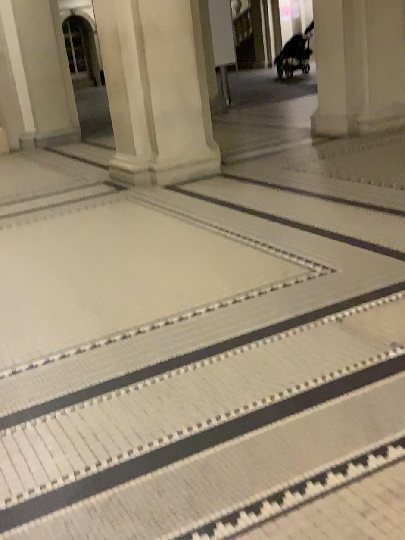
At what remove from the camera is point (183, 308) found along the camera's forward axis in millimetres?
3641

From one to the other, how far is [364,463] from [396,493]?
0.53 ft

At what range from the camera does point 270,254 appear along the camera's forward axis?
14.2ft

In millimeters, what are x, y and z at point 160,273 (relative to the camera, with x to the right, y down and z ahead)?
(-255, 22, 4212)

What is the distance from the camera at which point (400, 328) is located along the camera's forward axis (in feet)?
10.2

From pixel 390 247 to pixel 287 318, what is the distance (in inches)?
45.8

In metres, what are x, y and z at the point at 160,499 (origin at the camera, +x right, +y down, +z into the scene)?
(-0.13, 0.71, 2.14)

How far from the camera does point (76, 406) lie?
109 inches

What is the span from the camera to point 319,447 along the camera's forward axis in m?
2.32

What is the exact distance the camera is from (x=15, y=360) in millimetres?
3276

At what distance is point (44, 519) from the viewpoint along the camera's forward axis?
2114mm

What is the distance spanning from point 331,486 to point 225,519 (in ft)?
1.14

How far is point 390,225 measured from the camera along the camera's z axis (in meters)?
4.61

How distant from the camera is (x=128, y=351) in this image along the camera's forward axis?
322cm

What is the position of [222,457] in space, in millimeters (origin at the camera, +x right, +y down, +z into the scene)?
(66, 631, 2323)
